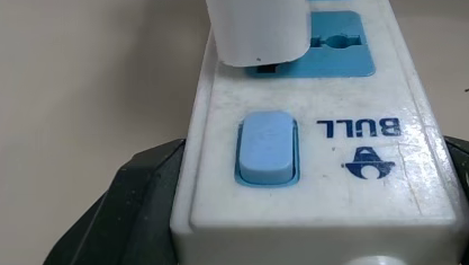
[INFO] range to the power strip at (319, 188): 86 millimetres
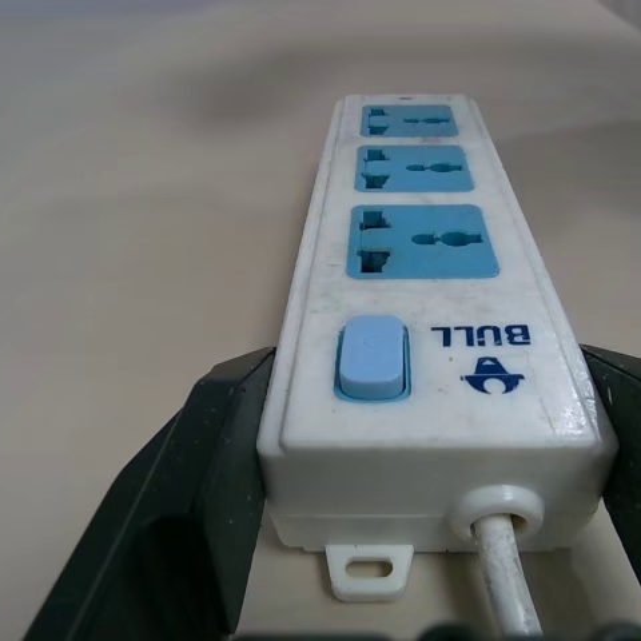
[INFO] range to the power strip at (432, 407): 82 millimetres
